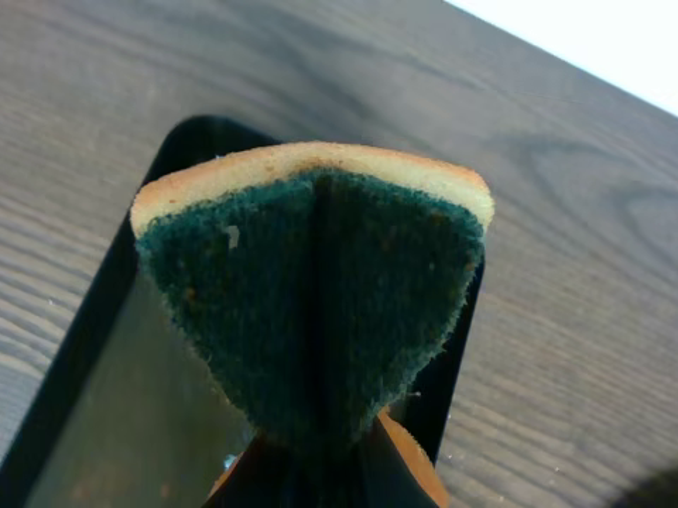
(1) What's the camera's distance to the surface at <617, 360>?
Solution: Somewhere near 12.5 inches.
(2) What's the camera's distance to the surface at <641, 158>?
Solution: Somewhere near 14.5 inches.
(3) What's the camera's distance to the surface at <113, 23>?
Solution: Somewhere near 11.3 inches.
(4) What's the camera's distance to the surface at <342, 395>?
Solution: Somewhere near 2.7 inches.
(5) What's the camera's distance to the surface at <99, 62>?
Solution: Somewhere near 10.9 inches.
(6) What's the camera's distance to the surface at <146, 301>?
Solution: Somewhere near 9.8 inches.
